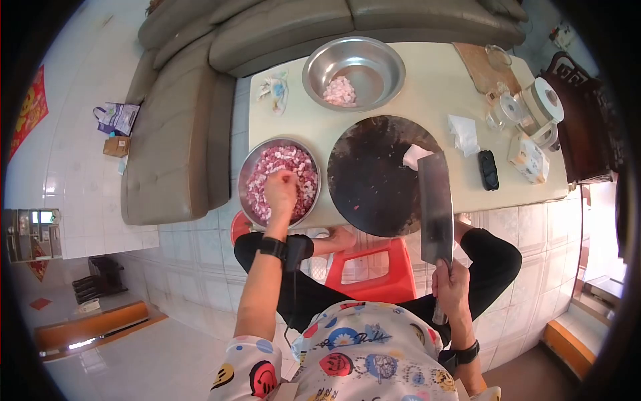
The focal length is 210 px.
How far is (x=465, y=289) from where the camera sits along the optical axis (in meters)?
0.264

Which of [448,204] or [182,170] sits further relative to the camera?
[182,170]

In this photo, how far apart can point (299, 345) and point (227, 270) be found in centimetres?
101.4

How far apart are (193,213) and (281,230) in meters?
0.685

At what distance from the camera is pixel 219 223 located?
1248mm

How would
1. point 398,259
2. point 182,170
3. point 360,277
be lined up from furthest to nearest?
point 360,277 → point 182,170 → point 398,259

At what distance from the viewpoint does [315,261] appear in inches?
41.57

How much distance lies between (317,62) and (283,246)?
522mm

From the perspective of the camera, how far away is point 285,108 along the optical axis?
23.87 inches

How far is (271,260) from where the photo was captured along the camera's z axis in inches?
14.98

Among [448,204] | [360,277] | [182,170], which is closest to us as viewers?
[448,204]

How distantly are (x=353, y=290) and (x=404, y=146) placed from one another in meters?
0.414

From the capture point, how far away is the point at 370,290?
523 millimetres

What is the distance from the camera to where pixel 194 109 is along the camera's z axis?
0.833 meters

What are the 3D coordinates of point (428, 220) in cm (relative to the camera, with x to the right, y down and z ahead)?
(21.8, 1.8, 36.8)

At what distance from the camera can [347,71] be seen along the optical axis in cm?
53.8

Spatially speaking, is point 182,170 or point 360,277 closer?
point 182,170

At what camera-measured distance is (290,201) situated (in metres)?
0.449

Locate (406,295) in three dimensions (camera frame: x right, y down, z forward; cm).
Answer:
(23.4, 22.6, 48.5)

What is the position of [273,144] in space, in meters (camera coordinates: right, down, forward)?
(-0.138, -0.202, 0.590)

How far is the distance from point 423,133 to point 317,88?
0.330 metres

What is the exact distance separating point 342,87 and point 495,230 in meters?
1.043
